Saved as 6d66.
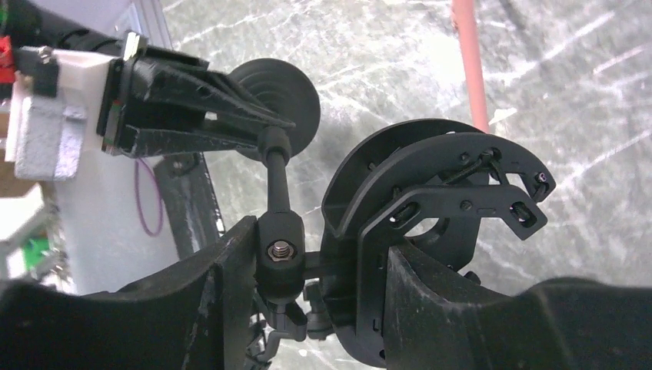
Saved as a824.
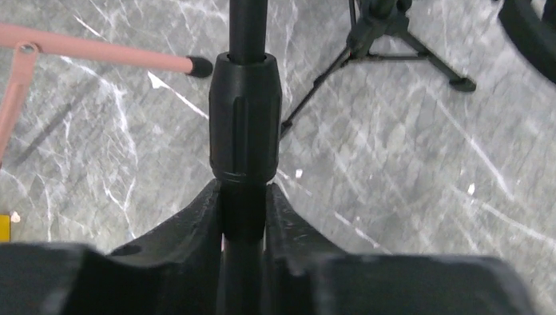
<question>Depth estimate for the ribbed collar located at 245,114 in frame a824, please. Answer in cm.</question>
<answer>The ribbed collar located at 245,114 in frame a824 sits about 11.4 centimetres away.</answer>
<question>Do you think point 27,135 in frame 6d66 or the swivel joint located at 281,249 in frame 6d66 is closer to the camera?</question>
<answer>Going with the swivel joint located at 281,249 in frame 6d66.</answer>
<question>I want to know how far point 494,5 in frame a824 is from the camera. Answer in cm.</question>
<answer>I'd estimate 33.2 centimetres.</answer>
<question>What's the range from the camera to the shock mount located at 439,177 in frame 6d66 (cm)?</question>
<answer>Depth: 12.4 centimetres.</answer>
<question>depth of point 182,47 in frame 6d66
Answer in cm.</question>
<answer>The depth is 59.7 centimetres.</answer>
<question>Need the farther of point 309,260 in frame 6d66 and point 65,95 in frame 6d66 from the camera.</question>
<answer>Point 65,95 in frame 6d66 is further away.</answer>
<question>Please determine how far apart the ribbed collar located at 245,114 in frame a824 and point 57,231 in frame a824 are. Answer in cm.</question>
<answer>They're about 27.1 centimetres apart.</answer>
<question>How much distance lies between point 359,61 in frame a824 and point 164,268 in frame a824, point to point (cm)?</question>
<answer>I'd say 29.3 centimetres.</answer>
